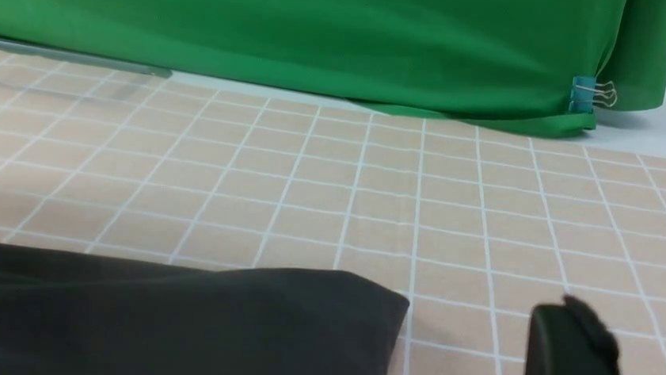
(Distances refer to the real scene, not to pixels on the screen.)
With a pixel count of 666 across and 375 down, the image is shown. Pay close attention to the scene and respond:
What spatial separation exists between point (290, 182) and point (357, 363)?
18.1cm

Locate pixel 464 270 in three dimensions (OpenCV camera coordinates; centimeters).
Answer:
(7.7, 4.9, 42.1)

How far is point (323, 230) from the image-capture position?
17.59 inches

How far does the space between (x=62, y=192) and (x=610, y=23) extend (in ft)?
1.428

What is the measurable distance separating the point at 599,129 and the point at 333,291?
332 millimetres

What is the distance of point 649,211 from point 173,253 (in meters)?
0.322

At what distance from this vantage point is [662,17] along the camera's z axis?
1.862 feet

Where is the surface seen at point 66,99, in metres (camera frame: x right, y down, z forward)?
(-0.213, -0.071, 0.588)

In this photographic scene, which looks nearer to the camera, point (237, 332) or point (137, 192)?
point (237, 332)

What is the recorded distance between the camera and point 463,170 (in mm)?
525

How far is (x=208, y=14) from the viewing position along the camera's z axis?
0.647 metres

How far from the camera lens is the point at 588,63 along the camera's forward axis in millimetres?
593

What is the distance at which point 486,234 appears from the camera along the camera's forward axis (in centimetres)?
45.5

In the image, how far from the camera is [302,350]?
34.7 cm

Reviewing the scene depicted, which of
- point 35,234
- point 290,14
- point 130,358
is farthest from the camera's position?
point 290,14

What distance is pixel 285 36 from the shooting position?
2.110 feet

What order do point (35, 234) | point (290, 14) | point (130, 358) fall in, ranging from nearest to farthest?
point (130, 358), point (35, 234), point (290, 14)

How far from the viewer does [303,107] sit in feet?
1.986

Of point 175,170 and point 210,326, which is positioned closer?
point 210,326

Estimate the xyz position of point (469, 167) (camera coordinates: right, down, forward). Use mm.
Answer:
(102, -15, 530)

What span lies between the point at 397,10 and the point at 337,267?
0.283m

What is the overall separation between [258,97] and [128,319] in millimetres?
296

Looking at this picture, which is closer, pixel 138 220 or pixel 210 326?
pixel 210 326
